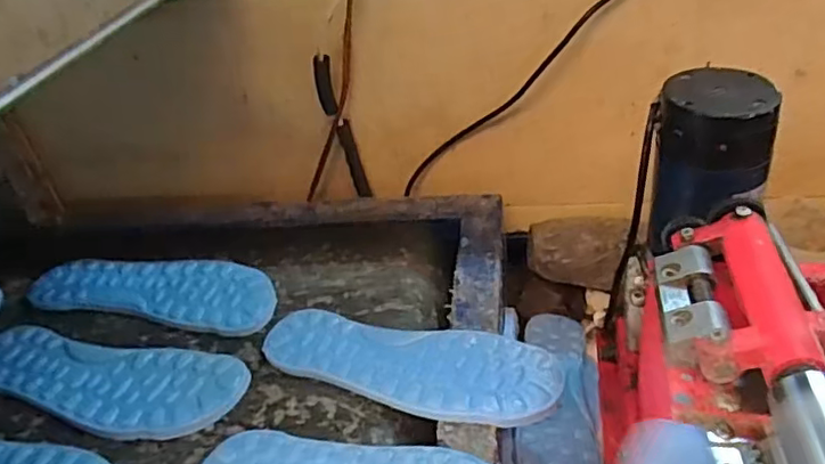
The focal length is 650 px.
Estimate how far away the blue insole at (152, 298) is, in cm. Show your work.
Opposite edges: (43, 274), (276, 308)
Real size ≈ 23.0 cm
Size in the image = √((276 − 43)² + (308 − 274)²) = 235 px
Depth = focal length × real size / size in the image = 650 × 23.0 / 235 = 63.6 cm
